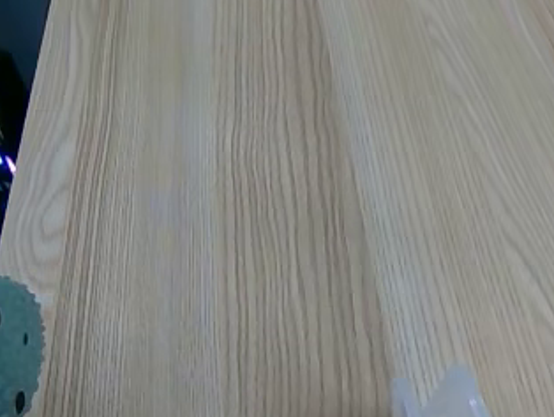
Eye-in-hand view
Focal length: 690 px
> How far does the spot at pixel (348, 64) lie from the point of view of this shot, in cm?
48.7
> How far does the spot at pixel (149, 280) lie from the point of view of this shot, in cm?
37.7
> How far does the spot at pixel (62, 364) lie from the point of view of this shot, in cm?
34.6
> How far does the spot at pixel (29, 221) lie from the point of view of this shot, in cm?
41.6
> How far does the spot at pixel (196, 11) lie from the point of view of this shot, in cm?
54.8
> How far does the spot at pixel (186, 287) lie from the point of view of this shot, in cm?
37.1
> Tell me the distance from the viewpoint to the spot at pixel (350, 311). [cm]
34.7
